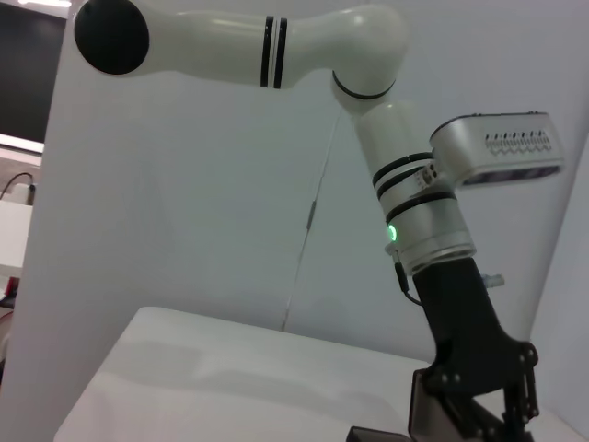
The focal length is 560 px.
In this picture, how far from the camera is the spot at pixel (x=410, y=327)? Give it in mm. It's roughly 884 millimetres from the lens.
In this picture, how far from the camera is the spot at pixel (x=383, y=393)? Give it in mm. It's roughly 699 millimetres from the lens.
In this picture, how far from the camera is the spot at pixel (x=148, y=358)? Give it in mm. It's roughly 631 millimetres from the lens.
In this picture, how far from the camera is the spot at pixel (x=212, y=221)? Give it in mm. It's roughly 821 millimetres from the lens.
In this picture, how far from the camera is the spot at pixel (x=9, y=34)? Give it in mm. It's roughly 3101 millimetres from the lens.
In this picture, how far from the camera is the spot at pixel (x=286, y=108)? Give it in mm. It's roughly 796 millimetres from the lens.
